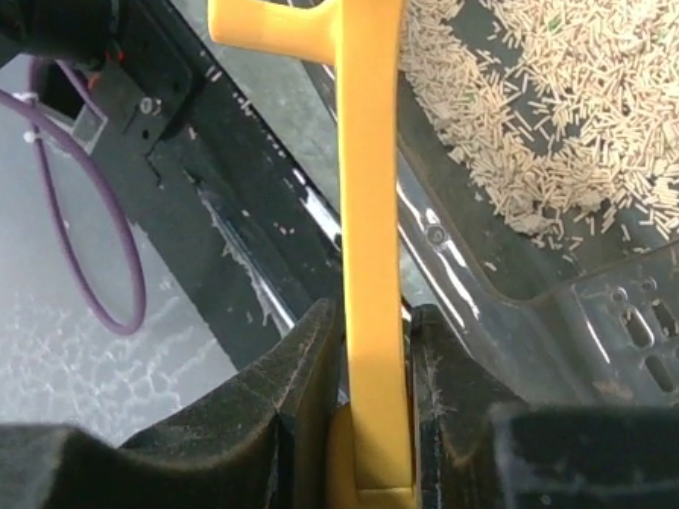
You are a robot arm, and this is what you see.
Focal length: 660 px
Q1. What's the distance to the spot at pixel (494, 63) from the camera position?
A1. About 0.296 m.

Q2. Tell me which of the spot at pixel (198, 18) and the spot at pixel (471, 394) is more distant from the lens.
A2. The spot at pixel (198, 18).

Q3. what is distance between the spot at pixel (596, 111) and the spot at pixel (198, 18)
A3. About 0.255 m.

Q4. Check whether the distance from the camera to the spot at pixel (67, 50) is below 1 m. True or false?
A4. True.

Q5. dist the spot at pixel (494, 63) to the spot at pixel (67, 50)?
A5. About 0.275 m.

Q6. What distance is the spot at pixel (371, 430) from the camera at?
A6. About 0.104 m.

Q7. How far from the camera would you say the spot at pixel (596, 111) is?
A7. About 0.271 m.

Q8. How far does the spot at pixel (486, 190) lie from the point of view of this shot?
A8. About 0.297 m.

